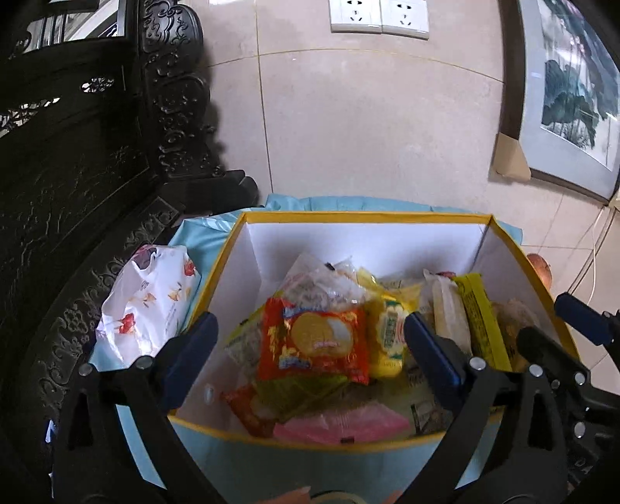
Looking at this photo, what's the depth of pixel (429,326)? Report lengths in cm. Just the number.
9.4

Kindly provide the distance between pixel (487,243) and pixel (350,337). Report lengths in cm. Just the number.
23.8

the camera and pixel (487,243) less than 20 cm apart?
no

